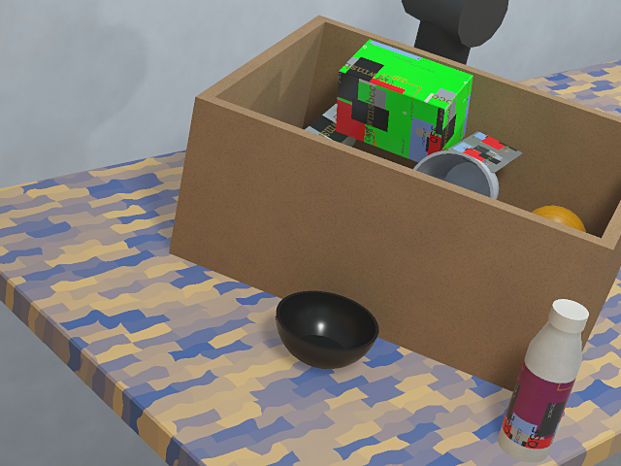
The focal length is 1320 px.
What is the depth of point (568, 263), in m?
1.137
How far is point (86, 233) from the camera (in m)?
1.301
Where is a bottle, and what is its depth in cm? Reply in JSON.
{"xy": [544, 383], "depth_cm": 108.3}
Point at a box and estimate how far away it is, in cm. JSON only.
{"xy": [402, 102], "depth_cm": 133.1}
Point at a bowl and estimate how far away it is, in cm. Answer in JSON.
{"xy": [325, 328], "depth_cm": 122.2}
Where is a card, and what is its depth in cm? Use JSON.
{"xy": [487, 150], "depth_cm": 135.8}
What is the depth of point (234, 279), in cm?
128.1
